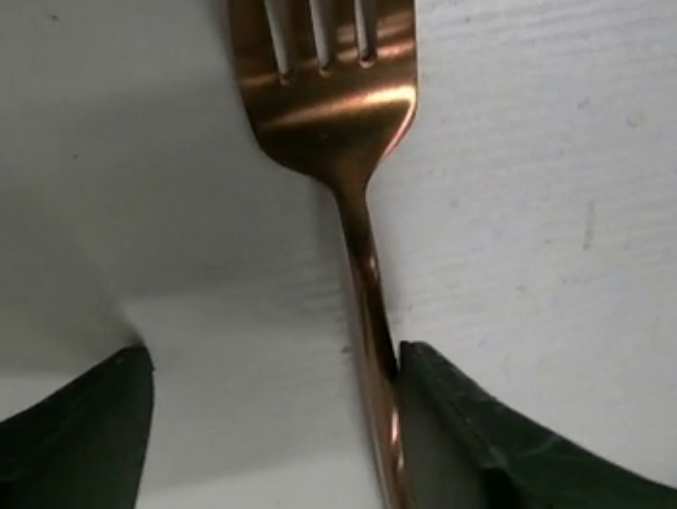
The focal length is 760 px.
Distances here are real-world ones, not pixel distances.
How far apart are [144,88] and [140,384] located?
2.36 inches

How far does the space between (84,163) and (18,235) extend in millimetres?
18

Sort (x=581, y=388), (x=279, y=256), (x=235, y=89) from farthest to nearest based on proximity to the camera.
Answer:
(x=581, y=388) → (x=279, y=256) → (x=235, y=89)

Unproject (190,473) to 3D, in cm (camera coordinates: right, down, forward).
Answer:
(-3.4, 5.1, 17.2)

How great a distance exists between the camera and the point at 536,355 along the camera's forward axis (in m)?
0.167

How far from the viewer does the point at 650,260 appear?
0.153m

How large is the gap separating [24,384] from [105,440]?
3.6 cm

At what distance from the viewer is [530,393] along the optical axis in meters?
0.177

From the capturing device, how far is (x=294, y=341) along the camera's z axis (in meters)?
0.149

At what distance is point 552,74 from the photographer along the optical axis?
11.9 centimetres

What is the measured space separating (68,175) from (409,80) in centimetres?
5.3

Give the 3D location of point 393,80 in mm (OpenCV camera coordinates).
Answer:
(8, -25, 111)

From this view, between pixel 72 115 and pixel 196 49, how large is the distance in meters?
0.020

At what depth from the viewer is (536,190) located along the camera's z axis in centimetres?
13.5

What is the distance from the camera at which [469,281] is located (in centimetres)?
14.7

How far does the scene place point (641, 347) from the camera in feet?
0.568

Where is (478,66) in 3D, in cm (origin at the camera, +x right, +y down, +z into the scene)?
(2.1, -2.8, 11.6)

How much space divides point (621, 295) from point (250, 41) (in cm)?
9.8

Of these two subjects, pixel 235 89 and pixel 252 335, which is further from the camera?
pixel 252 335

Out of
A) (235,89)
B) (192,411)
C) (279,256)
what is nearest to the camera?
(235,89)

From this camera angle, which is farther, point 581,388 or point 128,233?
point 581,388

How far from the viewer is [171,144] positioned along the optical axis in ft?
0.372
